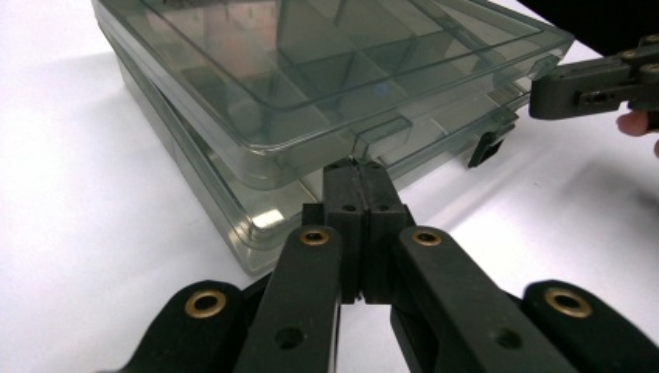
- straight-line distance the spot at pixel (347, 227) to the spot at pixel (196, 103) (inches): 1.9
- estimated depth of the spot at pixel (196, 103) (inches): 3.2
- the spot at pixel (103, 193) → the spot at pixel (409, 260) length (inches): 5.2
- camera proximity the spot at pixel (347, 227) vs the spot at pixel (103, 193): spot at pixel (347, 227)
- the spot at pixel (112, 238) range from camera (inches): 5.0
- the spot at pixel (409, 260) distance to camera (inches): 2.5
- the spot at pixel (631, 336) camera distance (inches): 1.9
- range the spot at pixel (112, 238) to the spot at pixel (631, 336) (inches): 5.9
